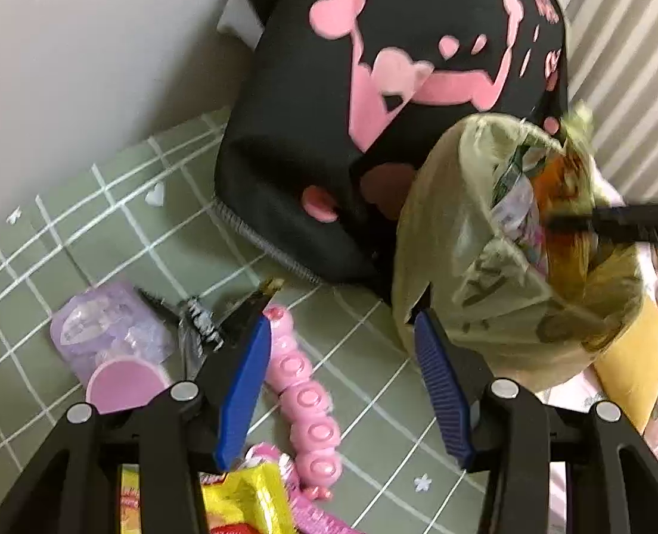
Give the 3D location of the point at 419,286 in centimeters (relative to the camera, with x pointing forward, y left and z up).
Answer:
(24.0, -6.0, -1.3)

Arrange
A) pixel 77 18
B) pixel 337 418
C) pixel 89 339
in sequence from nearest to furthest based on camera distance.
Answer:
pixel 77 18
pixel 89 339
pixel 337 418

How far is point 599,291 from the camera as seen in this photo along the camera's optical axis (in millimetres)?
272

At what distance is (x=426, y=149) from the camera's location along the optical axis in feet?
1.12

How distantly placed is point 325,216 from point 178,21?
180mm

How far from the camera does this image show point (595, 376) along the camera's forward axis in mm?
666

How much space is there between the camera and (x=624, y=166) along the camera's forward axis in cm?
151.2

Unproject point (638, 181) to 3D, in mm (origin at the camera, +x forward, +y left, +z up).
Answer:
(1489, -1753, 441)

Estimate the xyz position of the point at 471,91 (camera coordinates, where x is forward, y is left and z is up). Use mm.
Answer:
(309, -139, 169)

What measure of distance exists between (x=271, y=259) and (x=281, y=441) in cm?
13.1

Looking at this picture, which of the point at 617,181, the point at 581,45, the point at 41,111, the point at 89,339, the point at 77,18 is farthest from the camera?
the point at 617,181

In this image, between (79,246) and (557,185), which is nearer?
(79,246)

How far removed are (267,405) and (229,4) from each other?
29.0 cm

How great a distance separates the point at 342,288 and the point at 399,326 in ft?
0.21

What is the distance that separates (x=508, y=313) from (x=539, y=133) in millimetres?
214

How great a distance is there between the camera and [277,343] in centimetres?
24.9

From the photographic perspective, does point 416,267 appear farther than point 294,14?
Yes

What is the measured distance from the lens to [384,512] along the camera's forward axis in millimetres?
221

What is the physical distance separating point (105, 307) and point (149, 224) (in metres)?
0.07

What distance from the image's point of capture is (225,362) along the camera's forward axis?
93 mm

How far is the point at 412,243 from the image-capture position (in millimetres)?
268

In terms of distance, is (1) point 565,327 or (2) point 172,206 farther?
(2) point 172,206

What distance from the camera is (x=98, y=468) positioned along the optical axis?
0.06 meters
